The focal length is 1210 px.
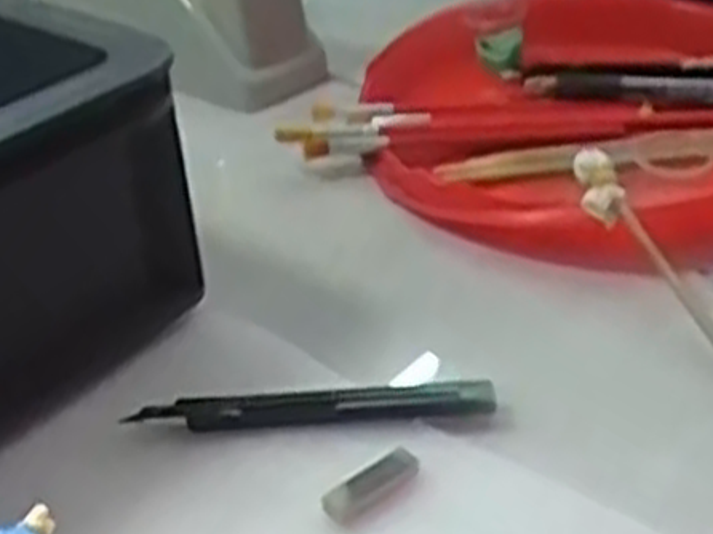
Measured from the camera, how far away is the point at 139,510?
16.90 inches

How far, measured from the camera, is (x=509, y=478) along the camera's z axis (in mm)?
437

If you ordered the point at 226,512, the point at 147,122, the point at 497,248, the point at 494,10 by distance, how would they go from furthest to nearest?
the point at 494,10 → the point at 497,248 → the point at 147,122 → the point at 226,512

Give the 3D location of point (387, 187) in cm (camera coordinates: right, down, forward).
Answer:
(1.6, -4.1, 62.7)

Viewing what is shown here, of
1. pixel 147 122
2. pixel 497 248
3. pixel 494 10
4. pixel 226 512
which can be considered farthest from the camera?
pixel 494 10

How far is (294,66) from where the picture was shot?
0.718 m

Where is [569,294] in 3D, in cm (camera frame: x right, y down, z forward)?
(9.3, 1.2, 52.1)

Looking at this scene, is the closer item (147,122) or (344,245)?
(147,122)

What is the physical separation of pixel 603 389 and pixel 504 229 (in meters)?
0.123

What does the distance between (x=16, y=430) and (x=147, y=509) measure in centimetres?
7.7

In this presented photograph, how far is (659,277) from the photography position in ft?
1.690

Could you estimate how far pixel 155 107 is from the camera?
1.592 ft

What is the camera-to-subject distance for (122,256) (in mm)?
511

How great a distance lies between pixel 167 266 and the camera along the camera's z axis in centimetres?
52.2

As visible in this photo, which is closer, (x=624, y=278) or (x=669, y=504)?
(x=669, y=504)

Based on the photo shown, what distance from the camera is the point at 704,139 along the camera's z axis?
2.209 ft

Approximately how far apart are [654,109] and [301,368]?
0.285 m

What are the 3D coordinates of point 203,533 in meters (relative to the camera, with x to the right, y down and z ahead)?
(-0.052, 0.092, 0.423)

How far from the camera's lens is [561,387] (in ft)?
1.597

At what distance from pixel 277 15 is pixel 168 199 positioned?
9.17 inches

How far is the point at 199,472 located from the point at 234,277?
0.168 metres

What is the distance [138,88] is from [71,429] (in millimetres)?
131

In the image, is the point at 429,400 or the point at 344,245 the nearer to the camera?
the point at 429,400
